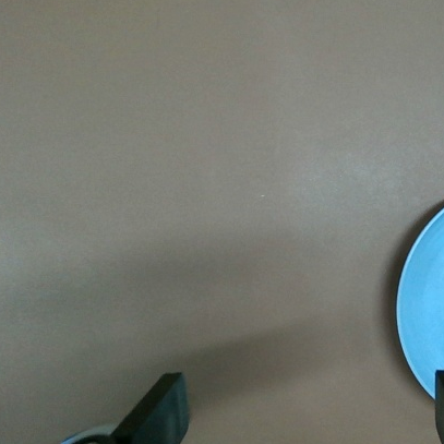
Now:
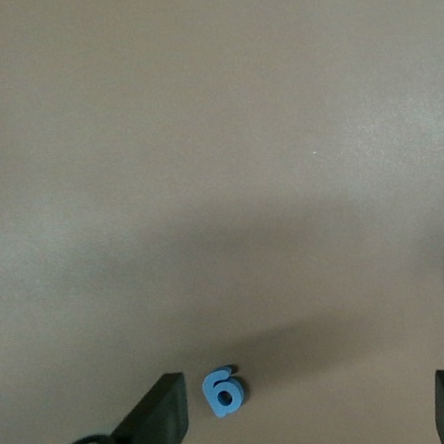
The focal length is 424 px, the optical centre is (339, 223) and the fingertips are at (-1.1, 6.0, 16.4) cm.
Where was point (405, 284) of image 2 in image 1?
[338, 316]
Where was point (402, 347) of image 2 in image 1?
[333, 374]
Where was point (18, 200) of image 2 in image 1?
out of view
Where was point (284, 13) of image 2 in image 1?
[241, 73]
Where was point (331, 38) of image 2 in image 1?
[282, 98]
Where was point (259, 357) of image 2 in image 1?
[202, 378]
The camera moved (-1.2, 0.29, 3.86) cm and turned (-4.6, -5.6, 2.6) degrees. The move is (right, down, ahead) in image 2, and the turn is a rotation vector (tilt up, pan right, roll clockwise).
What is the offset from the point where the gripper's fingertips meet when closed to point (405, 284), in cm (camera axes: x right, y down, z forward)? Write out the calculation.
In image 1: (338, 316)
Lens distortion: small
Corrected for the turn = (338, 316) rotated by (4.6, 5.6, -2.6) degrees = (383, 280)
Disparity in x = 383 − 405 = -22 px
Pixels from centre = 383 − 339 = 44 px
Depth = (focal length × move right − pixels from centre × move ahead) / disparity = (424 × (-1.2) − 44 × 3.86) / (-22) = (-508.8 − 169.84) / (-22) = -678.64 / (-22) = 30.8 cm
Right of the camera = (x − centre x) × depth / focal length = (405 − 339) × 30.8 / 424 = 4.8 cm
Down from the camera = (y − centre y) × depth / focal length = (284 − 223) × 30.8 / 424 = 4.4 cm
Offset = (right, down, depth) − fingertips = (4.8, 4.4, 30.8) − (-1.1, 6.0, 16.4) = (5.9, -1.6, 14.4) cm
If I closed now, would that point be between the fingertips? no
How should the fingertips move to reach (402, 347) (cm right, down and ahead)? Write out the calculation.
In image 1: (333, 374)
Lens distortion: small
Corrected for the turn = (333, 374) rotated by (4.6, 5.6, -2.6) degrees = (380, 336)
Disparity in x = 380 − 402 = -22 px
Pixels from centre = 380 − 339 = 41 px
Depth = (focal length × move right − pixels from centre × move ahead) / disparity = (424 × (-1.2) − 41 × 3.86) / (-22) = (-508.8 − 158.26) / (-22) = -667.06 / (-22) = 30.3 cm
Right of the camera = (x − centre x) × depth / focal length = (402 − 339) × 30.3 / 424 = 4.5 cm
Down from the camera = (y − centre y) × depth / focal length = (347 − 223) × 30.3 / 424 = 8.9 cm
Offset = (right, down, depth) − fingertips = (4.5, 8.9, 30.3) − (-1.1, 6.0, 16.4) = (5.6, 2.9, 13.9) cm
If I closed now, would that point be between the fingertips? no
